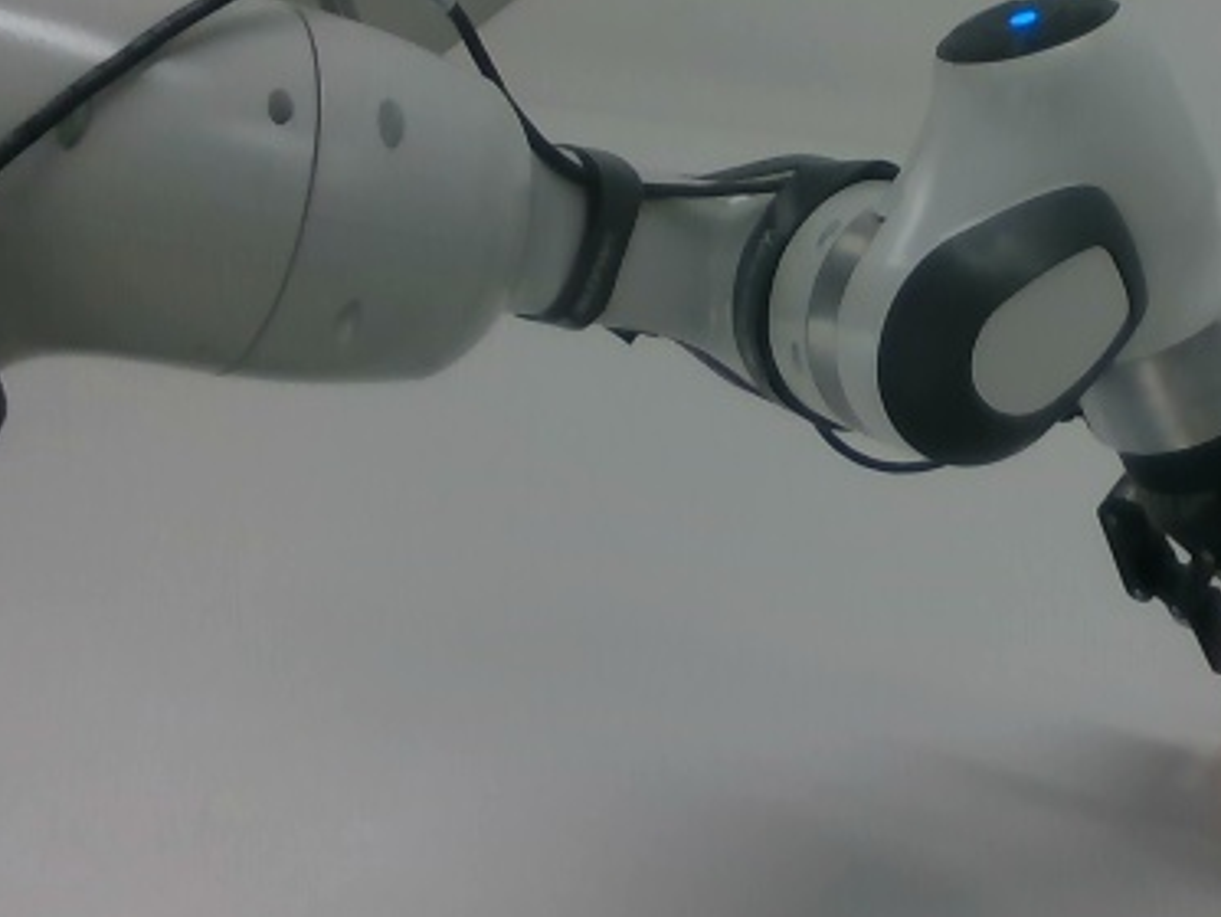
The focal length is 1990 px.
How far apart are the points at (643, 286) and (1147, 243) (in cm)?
18.6
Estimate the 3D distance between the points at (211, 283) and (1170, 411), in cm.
37.6
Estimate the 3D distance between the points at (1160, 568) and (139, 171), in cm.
53.2
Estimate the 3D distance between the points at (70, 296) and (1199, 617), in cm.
53.9
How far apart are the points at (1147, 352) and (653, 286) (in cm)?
18.7
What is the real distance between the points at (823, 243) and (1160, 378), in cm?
14.2
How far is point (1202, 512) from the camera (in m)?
0.794
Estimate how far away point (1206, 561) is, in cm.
84.2
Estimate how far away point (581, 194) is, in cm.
71.0
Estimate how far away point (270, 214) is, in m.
0.530
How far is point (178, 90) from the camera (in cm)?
51.9
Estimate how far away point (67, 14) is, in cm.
51.4
